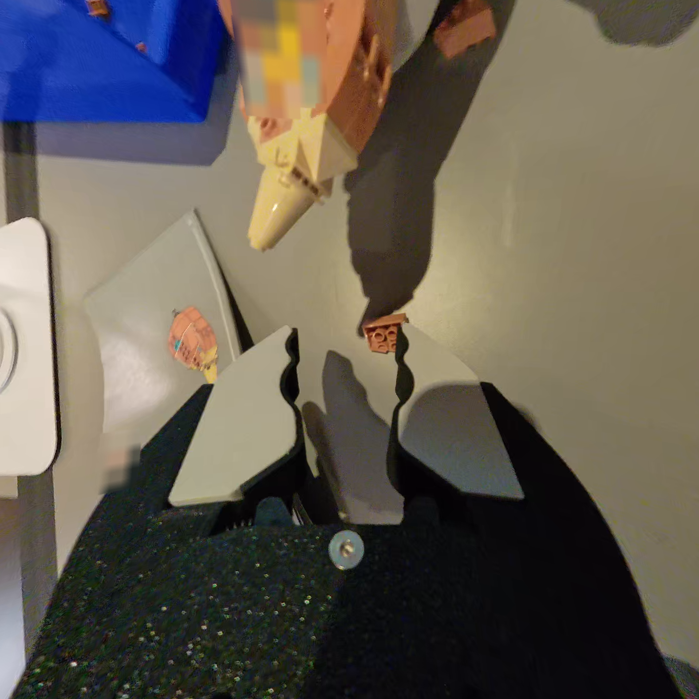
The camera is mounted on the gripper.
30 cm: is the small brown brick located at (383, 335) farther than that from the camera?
no

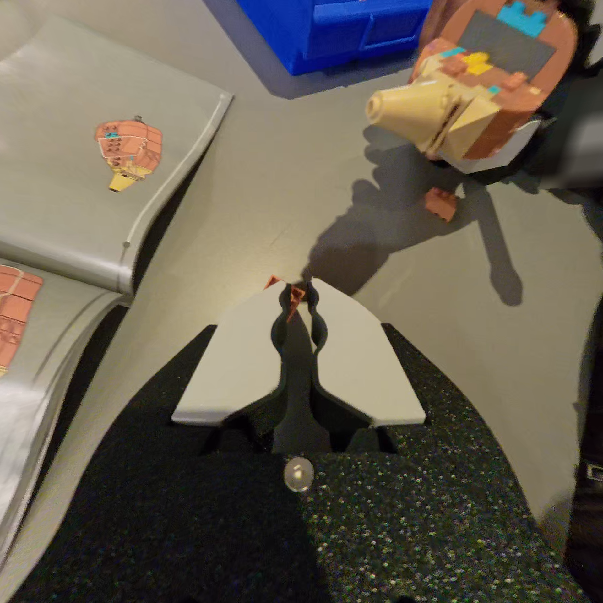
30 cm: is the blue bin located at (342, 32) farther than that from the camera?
no

